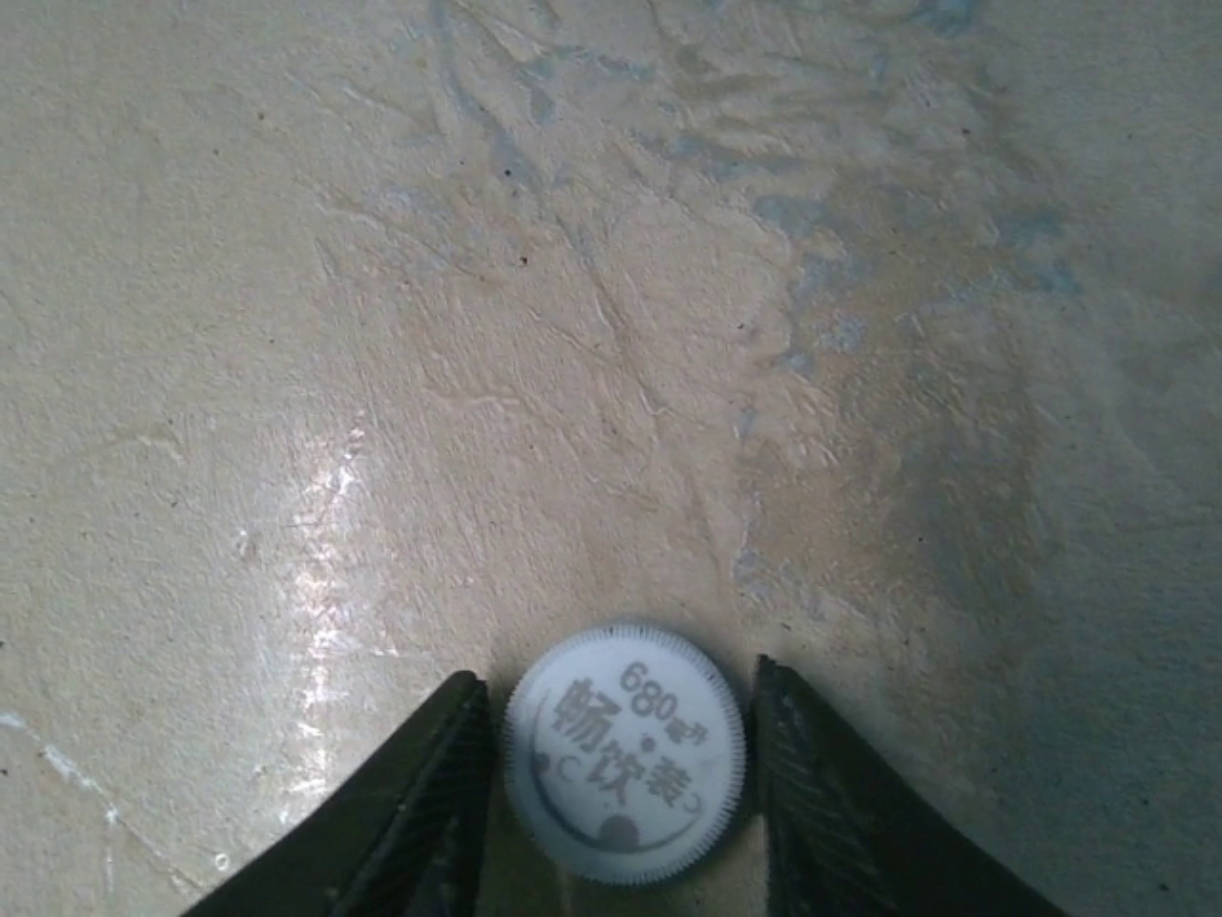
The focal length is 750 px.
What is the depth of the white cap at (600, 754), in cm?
9.1
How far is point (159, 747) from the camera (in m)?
0.10
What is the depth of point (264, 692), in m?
0.10
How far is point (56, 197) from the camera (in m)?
0.12
